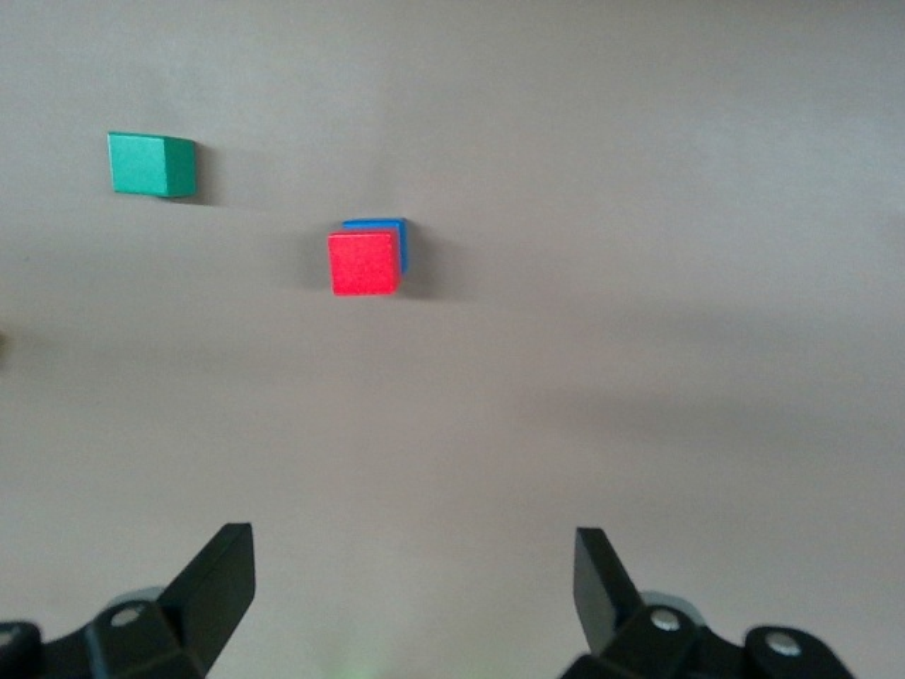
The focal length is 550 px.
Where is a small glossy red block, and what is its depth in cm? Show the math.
Location: (365, 268)
Edge pixels: (330, 262), (399, 262)
Size in pixels = 399 − 330 = 69 px
Real size ≈ 5.4 cm
Depth = focal length × real size / size in pixels = 550 × 5.4 / 69 = 43.0 cm
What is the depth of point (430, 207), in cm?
51.0
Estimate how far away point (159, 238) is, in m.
0.527
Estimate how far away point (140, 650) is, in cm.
9.8
